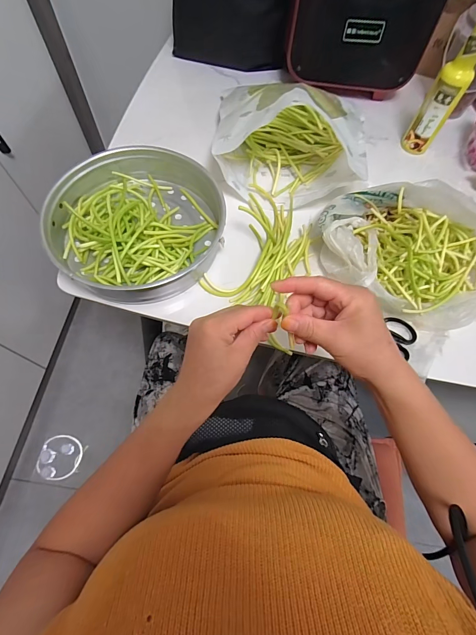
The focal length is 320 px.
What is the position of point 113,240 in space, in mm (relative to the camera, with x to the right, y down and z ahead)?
(-179, -111, 461)

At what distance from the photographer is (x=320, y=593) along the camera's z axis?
20.0 cm

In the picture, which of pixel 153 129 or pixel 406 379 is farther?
pixel 153 129

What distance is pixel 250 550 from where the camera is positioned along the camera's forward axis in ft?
0.74

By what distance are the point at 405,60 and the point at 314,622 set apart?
835mm

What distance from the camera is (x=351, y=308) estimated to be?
28.5cm

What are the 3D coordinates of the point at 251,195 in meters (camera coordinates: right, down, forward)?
(0.024, -0.213, 0.562)

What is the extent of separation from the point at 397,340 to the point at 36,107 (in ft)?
3.47

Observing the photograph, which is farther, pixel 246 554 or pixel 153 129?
pixel 153 129

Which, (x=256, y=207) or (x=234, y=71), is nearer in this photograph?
(x=256, y=207)

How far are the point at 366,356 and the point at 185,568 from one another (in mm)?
210

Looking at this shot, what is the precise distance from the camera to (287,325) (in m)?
0.29

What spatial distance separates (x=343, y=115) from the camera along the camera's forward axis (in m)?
0.57

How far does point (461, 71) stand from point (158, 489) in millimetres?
736

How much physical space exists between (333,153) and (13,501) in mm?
1293

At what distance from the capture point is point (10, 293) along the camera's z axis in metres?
0.87

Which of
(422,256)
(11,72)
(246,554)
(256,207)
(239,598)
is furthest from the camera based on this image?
(11,72)

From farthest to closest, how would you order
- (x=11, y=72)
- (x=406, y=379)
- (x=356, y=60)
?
1. (x=11, y=72)
2. (x=356, y=60)
3. (x=406, y=379)

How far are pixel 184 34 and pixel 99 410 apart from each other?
111.1 centimetres

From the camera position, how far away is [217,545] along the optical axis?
0.741ft

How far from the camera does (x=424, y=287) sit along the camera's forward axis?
1.482 ft

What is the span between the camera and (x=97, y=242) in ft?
1.59

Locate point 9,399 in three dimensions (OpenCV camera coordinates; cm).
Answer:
(-67.1, 23.9, 94.1)
